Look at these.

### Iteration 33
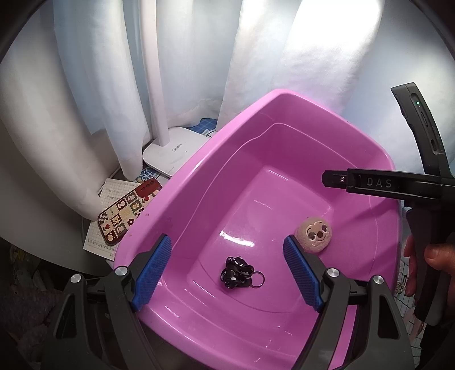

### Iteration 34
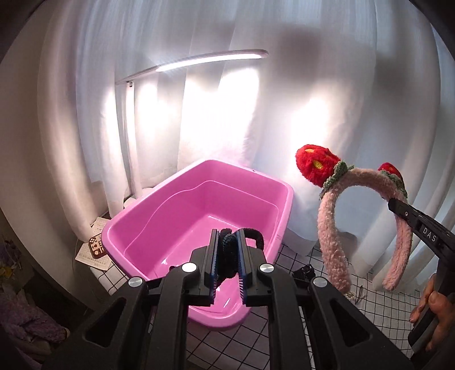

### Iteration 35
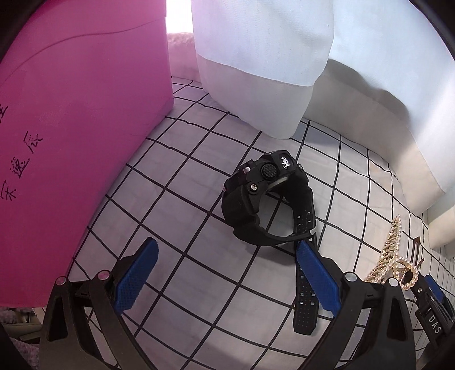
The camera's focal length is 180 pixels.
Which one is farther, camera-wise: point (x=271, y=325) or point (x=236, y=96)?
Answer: Seen from the camera, of point (x=271, y=325) and point (x=236, y=96) the further one is point (x=236, y=96).
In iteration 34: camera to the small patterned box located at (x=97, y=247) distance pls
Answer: The photo places the small patterned box located at (x=97, y=247) at a depth of 35.8cm.
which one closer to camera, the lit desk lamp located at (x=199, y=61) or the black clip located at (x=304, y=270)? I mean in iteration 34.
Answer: Between the lit desk lamp located at (x=199, y=61) and the black clip located at (x=304, y=270), the one that comes first in depth is the lit desk lamp.
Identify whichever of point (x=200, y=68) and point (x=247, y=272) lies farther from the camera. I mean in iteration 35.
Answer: In terms of distance to the camera, between point (x=200, y=68) and point (x=247, y=272) the larger belongs to point (x=200, y=68).
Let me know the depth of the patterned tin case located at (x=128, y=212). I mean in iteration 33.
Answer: The distance between the lens and the patterned tin case located at (x=128, y=212) is 29.9cm.
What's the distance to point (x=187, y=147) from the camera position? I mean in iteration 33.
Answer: Measured from the camera, point (x=187, y=147) is 38.6cm away.
